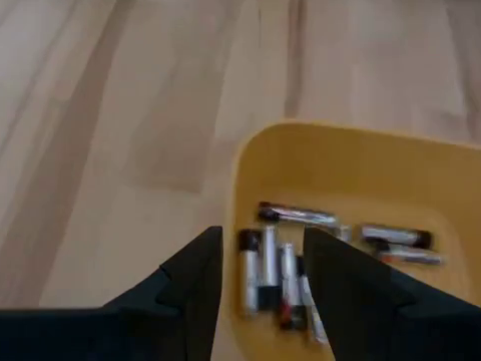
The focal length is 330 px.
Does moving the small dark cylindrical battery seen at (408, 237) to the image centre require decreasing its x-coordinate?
Yes
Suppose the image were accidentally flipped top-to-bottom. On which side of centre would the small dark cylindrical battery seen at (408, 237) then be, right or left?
Right
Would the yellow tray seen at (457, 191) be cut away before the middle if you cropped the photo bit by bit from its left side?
No
